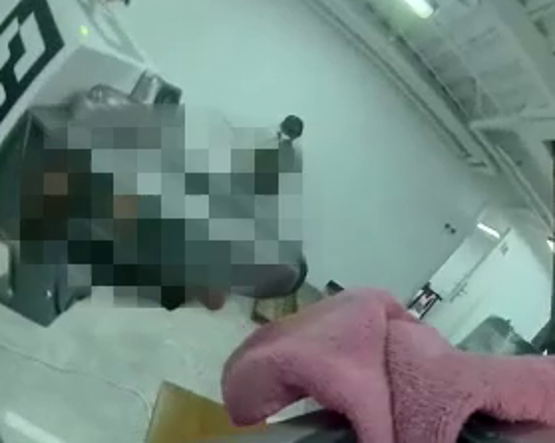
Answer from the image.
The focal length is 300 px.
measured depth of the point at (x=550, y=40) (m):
1.24
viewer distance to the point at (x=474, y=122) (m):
2.35
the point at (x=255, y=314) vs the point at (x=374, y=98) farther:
point at (x=374, y=98)
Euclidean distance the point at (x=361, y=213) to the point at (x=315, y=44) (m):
1.84
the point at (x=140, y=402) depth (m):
1.35
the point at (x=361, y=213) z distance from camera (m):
3.28
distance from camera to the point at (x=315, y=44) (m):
2.91
